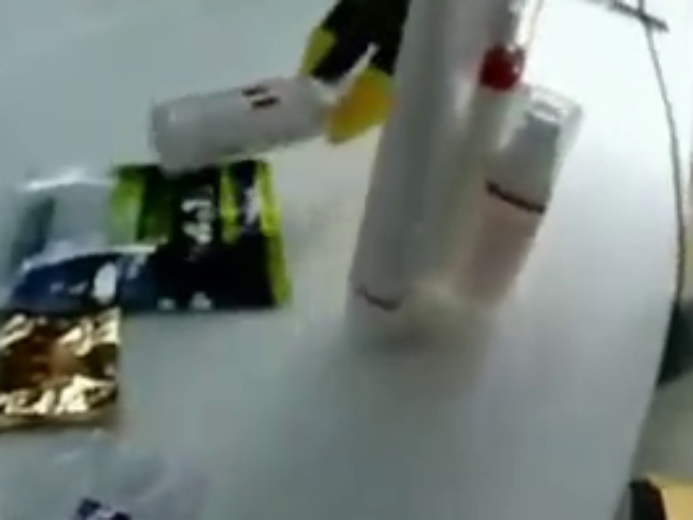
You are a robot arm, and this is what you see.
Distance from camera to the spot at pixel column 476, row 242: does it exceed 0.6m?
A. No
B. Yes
A.
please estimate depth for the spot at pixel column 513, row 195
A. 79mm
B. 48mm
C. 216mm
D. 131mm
C.
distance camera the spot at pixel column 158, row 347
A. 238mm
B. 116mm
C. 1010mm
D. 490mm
A.
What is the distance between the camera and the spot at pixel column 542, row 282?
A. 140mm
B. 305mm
B.
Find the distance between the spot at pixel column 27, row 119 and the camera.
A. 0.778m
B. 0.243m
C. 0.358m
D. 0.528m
C.
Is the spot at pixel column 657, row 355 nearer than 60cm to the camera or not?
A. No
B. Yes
B.
